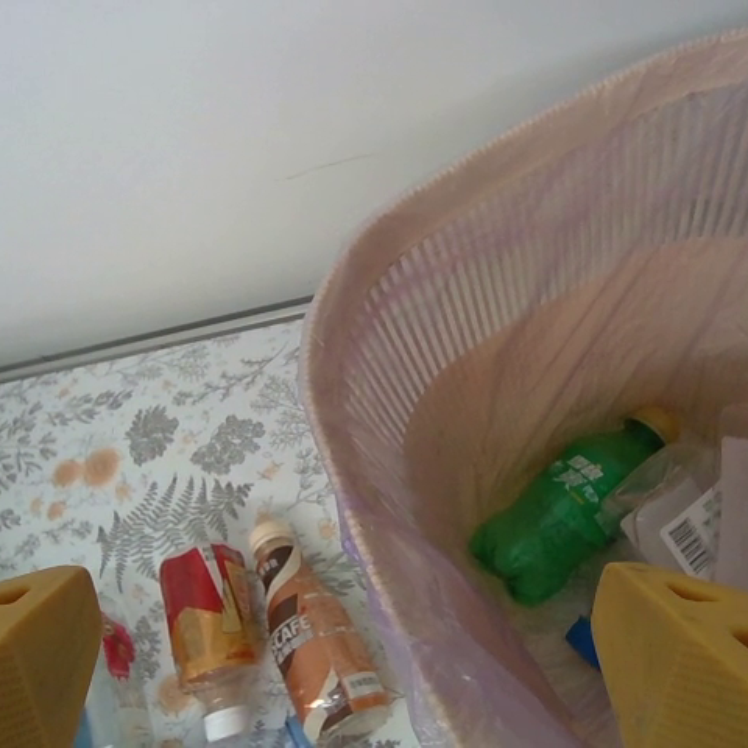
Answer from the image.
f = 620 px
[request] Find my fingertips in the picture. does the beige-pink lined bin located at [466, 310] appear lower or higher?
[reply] higher
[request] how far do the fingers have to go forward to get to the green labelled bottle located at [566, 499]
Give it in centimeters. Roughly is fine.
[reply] 25 cm
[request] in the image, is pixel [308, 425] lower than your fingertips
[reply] nope
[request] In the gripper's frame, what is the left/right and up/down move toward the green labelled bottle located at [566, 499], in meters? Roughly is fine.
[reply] 0.14 m right, 0.17 m down
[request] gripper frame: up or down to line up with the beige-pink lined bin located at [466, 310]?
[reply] down
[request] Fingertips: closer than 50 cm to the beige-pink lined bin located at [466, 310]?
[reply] yep
